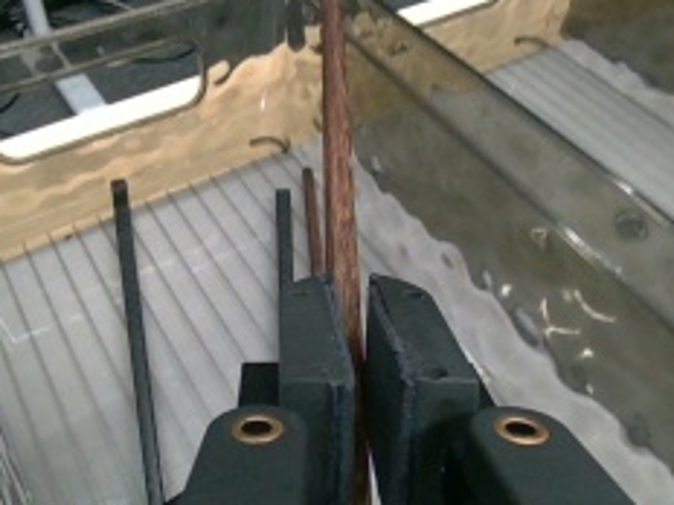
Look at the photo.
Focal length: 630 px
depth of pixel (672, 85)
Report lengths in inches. 12.8 inches
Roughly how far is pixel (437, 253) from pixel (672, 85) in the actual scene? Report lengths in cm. 18.5 centimeters
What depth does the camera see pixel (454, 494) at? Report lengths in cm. 7.6 centimeters
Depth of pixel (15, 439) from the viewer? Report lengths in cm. 19.2 centimeters
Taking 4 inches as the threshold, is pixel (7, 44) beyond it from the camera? yes
